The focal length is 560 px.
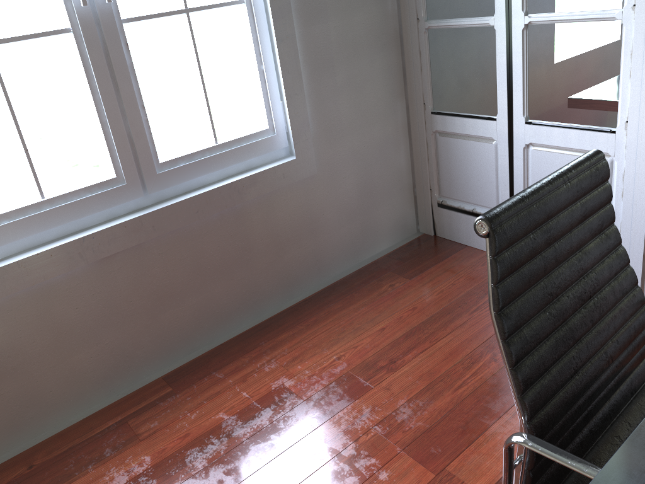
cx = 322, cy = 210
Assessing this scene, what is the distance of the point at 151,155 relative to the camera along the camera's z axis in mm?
2266

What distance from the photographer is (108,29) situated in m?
2.06

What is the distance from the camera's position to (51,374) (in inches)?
84.0

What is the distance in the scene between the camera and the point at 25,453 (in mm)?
2054

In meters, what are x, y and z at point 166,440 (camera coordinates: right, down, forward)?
(-0.56, 0.83, 2.01)

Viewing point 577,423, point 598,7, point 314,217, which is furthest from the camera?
point 314,217

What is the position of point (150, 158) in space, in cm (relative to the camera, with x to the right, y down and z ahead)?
(-70, -21, 227)

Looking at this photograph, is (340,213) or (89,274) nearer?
(89,274)

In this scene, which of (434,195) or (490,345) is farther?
(434,195)

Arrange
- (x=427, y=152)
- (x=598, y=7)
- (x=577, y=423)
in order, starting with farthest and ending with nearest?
(x=427, y=152)
(x=598, y=7)
(x=577, y=423)

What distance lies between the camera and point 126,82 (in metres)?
2.14

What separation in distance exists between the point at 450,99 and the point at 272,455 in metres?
1.85

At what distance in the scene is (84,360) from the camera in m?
2.20

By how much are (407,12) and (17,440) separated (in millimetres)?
2532

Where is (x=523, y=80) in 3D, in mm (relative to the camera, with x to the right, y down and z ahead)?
(879, -571, 2443)

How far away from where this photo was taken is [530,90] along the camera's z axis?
2447 mm

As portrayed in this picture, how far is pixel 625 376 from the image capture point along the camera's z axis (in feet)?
4.07

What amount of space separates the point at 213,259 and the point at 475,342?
3.84 ft

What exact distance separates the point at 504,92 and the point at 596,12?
1.70 feet

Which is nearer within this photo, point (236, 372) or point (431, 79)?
point (236, 372)

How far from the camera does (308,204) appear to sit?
2749 mm

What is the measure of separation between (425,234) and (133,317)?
66.8 inches

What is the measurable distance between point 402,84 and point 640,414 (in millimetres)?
2085
